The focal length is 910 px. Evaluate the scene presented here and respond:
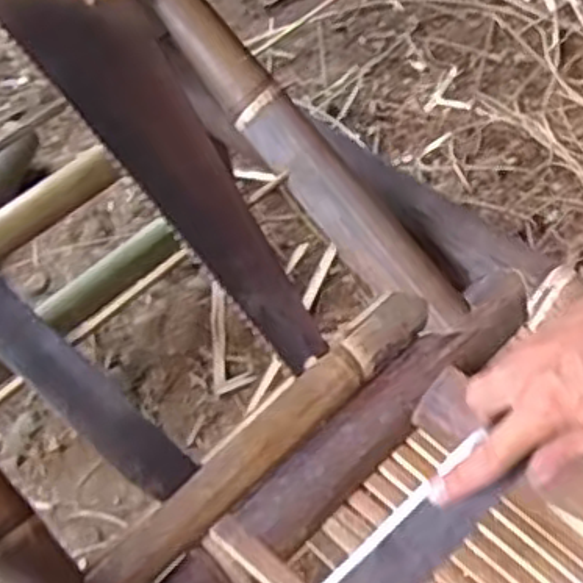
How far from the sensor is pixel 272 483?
2.247 feet

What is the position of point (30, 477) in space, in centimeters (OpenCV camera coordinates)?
(-30.2, 21.3, 106.6)

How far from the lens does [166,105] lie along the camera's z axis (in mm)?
720

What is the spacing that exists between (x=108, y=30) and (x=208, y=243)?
18.8 cm

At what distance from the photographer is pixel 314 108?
1380 mm

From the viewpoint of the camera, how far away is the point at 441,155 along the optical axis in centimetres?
128.9

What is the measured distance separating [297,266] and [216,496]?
0.580 meters

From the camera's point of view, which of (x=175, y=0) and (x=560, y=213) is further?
(x=560, y=213)

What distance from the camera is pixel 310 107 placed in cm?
138.6

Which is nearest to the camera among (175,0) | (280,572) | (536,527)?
(280,572)

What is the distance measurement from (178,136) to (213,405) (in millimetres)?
468

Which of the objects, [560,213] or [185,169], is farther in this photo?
[560,213]

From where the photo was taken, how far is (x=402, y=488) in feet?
2.350

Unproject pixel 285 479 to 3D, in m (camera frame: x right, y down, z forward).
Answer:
(-0.005, 0.138, 0.687)

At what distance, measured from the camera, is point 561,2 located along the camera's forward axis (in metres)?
1.463

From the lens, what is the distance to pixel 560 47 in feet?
4.617

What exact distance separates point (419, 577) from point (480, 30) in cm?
113.7

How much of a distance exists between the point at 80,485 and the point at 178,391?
0.156 meters

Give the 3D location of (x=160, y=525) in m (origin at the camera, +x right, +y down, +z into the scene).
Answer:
(-0.094, 0.166, 0.662)

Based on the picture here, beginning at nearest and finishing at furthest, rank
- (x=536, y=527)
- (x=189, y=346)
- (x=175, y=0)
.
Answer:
1. (x=536, y=527)
2. (x=175, y=0)
3. (x=189, y=346)

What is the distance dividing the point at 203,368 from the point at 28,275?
0.281 meters

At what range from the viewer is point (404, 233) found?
76.5cm
